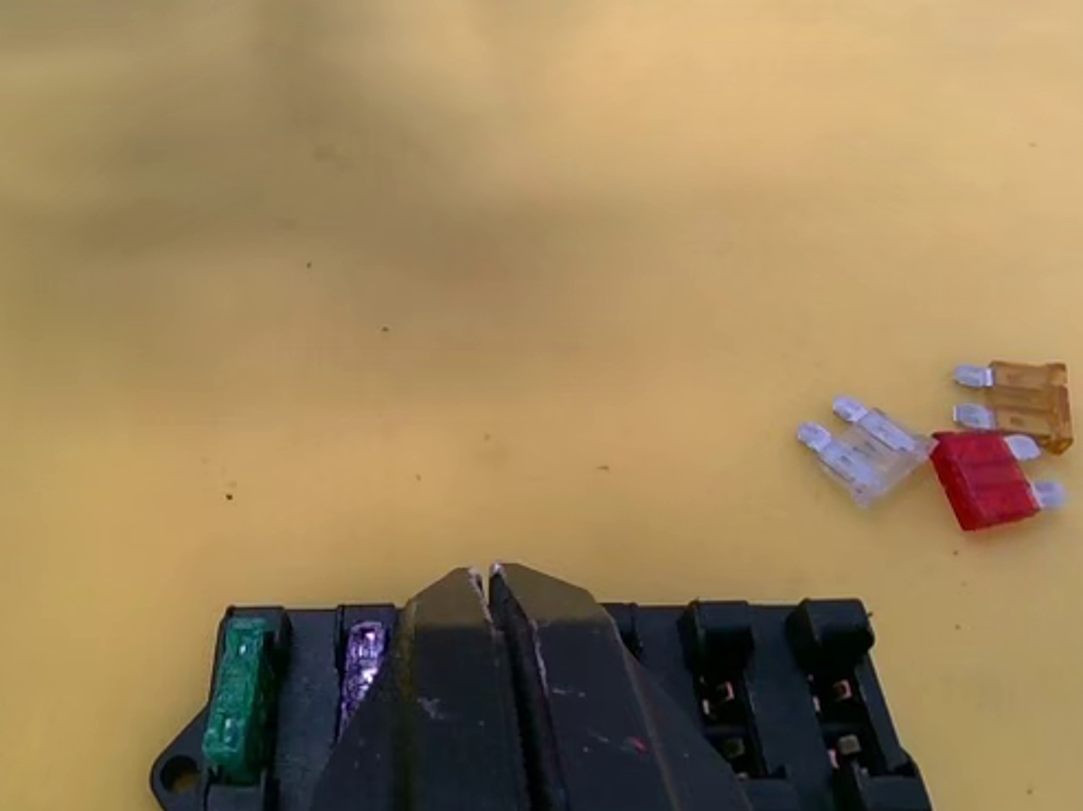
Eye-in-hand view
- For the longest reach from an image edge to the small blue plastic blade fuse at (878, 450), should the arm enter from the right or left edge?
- left
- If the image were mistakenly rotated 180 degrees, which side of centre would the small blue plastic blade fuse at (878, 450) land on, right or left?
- left
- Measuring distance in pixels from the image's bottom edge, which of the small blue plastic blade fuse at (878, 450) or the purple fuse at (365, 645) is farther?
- the small blue plastic blade fuse
